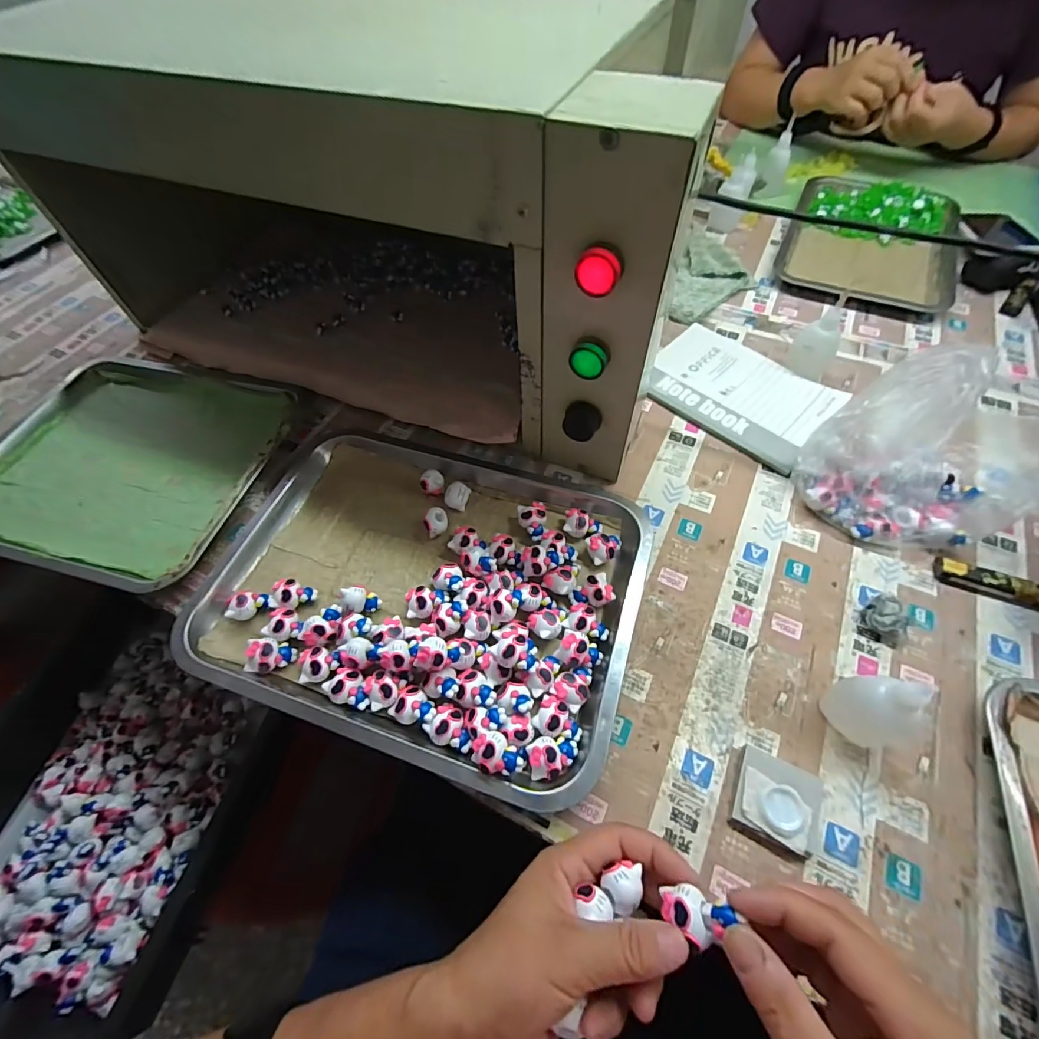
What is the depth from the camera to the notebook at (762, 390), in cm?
52.1
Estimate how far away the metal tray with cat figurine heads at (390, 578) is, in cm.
40.2
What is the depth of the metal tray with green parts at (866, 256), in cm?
66.5
